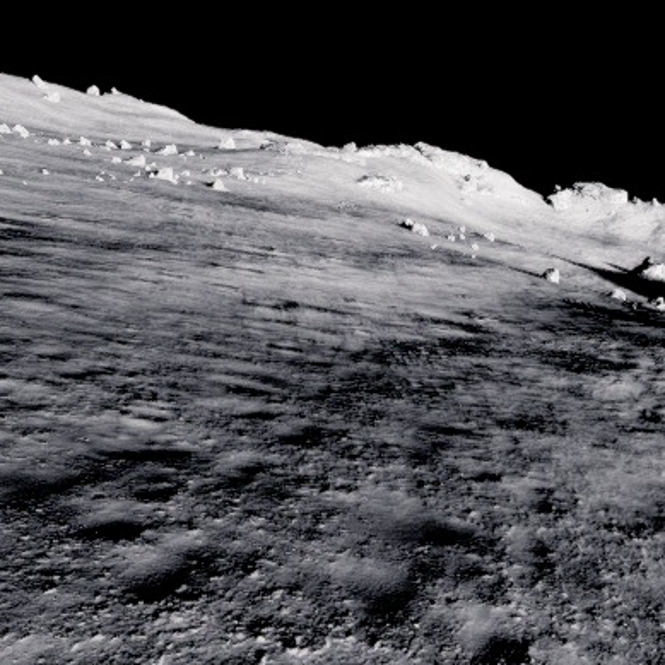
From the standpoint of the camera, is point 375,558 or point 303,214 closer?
point 375,558

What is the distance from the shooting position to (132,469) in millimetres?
7572

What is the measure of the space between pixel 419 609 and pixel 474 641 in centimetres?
61

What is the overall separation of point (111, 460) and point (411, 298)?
2072 centimetres

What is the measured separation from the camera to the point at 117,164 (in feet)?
216

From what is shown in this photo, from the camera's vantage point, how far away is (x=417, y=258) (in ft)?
135

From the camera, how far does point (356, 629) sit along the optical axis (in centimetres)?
530

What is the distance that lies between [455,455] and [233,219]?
33675 mm

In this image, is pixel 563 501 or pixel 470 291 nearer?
pixel 563 501

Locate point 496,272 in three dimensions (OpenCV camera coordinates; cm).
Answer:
(1357, -496, 4339)

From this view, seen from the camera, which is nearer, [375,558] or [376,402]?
[375,558]

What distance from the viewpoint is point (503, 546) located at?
7257 millimetres

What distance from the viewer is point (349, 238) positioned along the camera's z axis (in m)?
44.5

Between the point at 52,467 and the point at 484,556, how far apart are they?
545 cm

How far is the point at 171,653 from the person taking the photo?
4724 millimetres

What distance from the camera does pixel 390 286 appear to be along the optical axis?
95.1ft

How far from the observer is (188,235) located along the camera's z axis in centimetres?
3058

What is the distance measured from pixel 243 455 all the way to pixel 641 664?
221 inches

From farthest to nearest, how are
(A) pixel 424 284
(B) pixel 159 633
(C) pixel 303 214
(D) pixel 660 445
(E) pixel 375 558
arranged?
(C) pixel 303 214 > (A) pixel 424 284 > (D) pixel 660 445 > (E) pixel 375 558 > (B) pixel 159 633

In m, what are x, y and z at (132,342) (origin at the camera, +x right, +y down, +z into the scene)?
(-4.35, 0.18, 12.77)

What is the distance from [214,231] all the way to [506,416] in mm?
24711

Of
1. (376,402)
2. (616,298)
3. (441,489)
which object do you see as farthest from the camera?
(616,298)

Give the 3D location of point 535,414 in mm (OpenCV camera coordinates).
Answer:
(5138, 2036, 13393)
